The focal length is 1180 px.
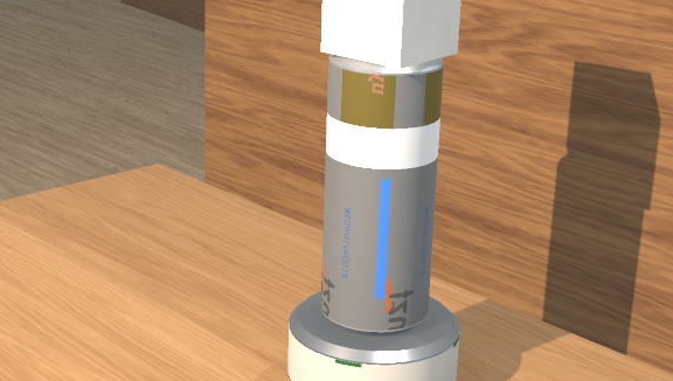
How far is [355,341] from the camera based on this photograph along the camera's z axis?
0.561 meters

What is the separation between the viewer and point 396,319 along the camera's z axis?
56.2cm

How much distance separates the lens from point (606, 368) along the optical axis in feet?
2.030

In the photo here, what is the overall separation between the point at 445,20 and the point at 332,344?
160mm

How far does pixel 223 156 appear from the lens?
0.943 meters

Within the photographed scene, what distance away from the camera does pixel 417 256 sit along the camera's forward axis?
1.828ft

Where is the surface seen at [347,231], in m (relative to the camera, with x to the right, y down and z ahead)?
(0.005, 0.019, 0.551)

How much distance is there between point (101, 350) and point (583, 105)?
0.304 m

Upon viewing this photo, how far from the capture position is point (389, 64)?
51.4 centimetres

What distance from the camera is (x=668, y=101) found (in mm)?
645

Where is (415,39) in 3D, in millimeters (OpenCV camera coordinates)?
(34, -66, 515)

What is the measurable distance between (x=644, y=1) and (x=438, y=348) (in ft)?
0.750

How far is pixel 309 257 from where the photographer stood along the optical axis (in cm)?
74.7

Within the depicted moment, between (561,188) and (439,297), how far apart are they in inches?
3.89
